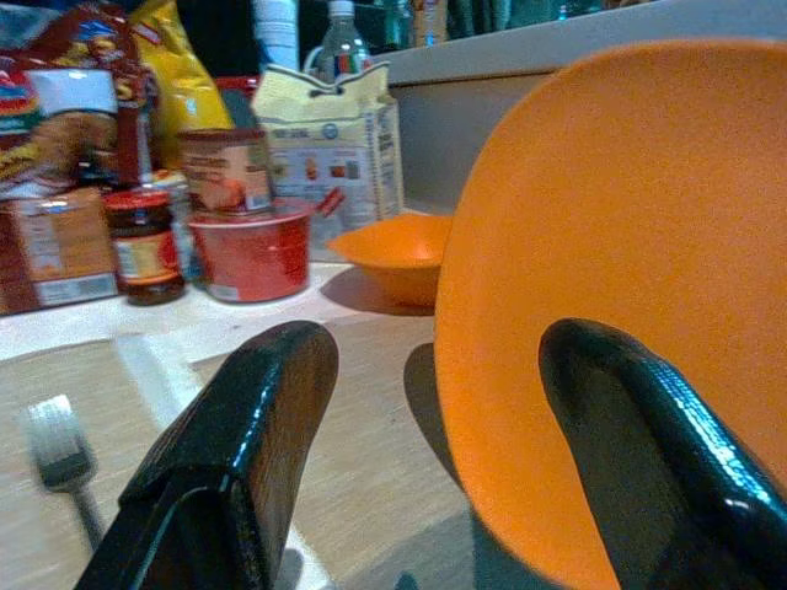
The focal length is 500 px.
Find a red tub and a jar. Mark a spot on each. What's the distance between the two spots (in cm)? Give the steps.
Red tub: pixel (255, 255), depth: about 48.3 cm
Jar: pixel (138, 214), depth: about 48.2 cm
Gap across the image: about 12.0 cm
Depth gap = 48.3 - 48.2 = 0.1 cm
Distance = sqrt(gap across the image^2 + depth gap^2) = sqrt(12.0^2 + 0.1^2) = 12.0 cm
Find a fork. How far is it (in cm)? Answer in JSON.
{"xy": [64, 460], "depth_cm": 27.6}
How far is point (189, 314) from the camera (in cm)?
48.7
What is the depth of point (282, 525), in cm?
7.5
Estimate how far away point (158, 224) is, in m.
0.493
